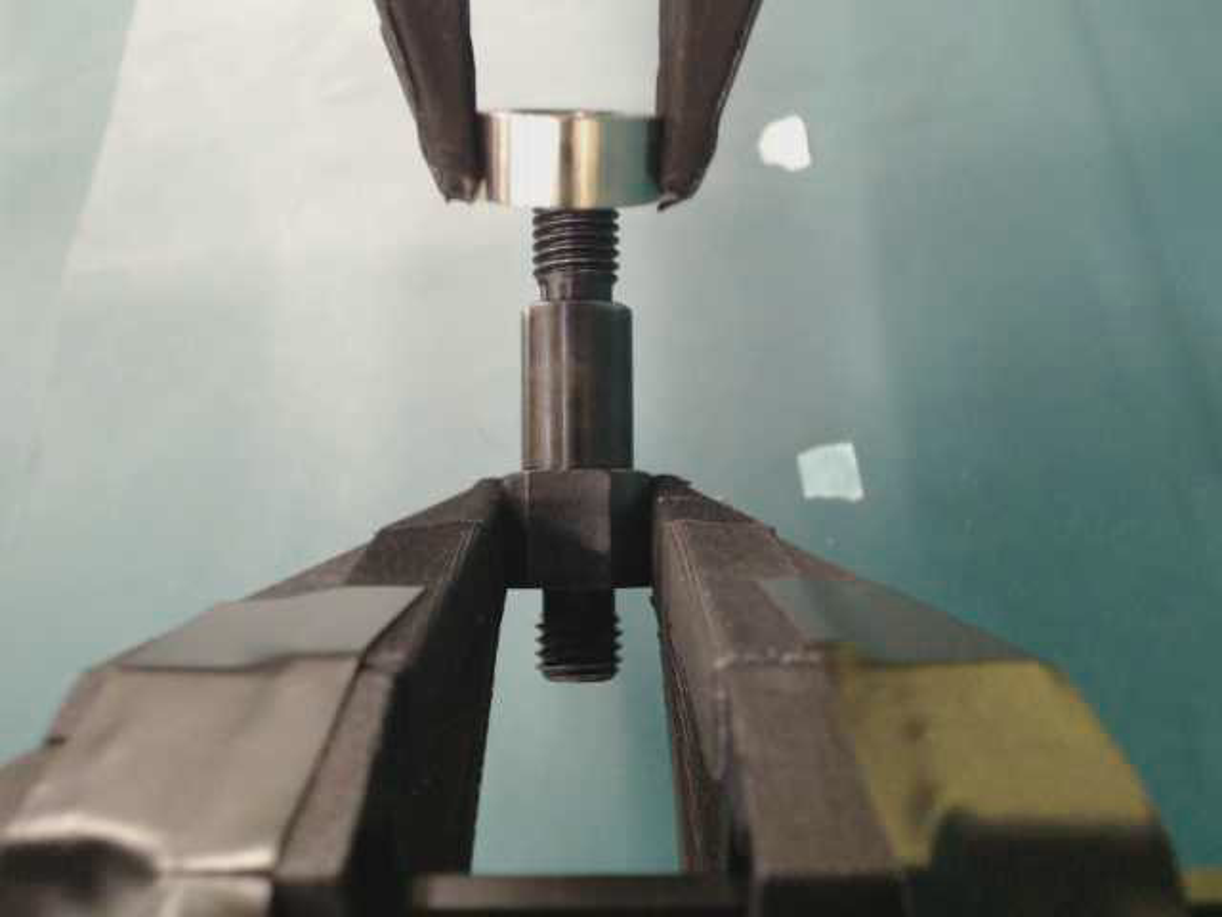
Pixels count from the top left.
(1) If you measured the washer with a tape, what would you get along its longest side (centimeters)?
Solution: 1.8 cm
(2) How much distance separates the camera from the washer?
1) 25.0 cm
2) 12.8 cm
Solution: 2) 12.8 cm
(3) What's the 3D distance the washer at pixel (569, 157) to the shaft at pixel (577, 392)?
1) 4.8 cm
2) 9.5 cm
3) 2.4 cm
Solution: 3) 2.4 cm
